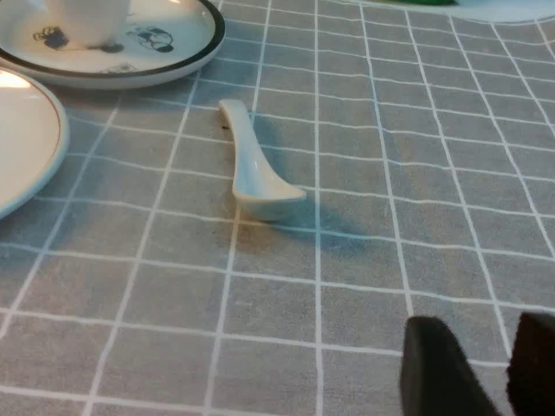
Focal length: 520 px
How far is the point at column 30, row 260 from the point at column 30, row 238? I need it in centimeters. Tell me briefly. Close to 1.6 cm.
If you stretched a string from the point at column 17, row 308 straight to the point at column 547, row 149, how long would it be? I need it in centimeters. Tell me briefly. Roughly 38.1 cm in a straight line.
How far off is the point at column 17, row 308 from whoever took this picture? I need it in centimeters. Tell me briefly. Close to 25.3 cm.
